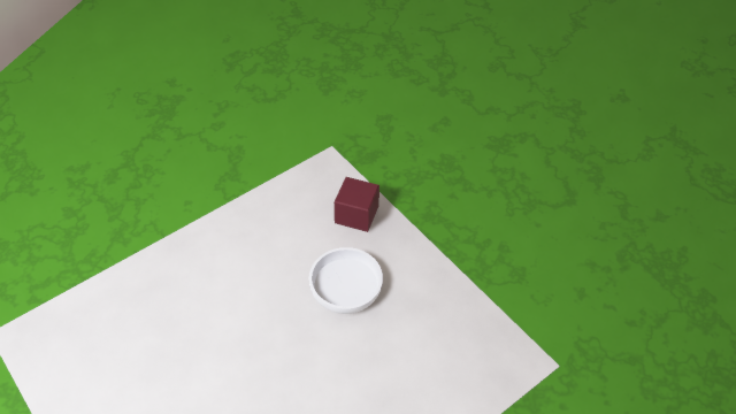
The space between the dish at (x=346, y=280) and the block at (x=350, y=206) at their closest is 3.0cm.
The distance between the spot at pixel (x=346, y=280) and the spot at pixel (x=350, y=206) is 6.6cm.
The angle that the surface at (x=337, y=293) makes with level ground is 0 degrees.
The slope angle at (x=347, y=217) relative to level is 90 degrees.
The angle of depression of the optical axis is 51 degrees.
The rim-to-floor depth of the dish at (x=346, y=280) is 1.1cm.
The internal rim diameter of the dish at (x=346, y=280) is 5.8cm.
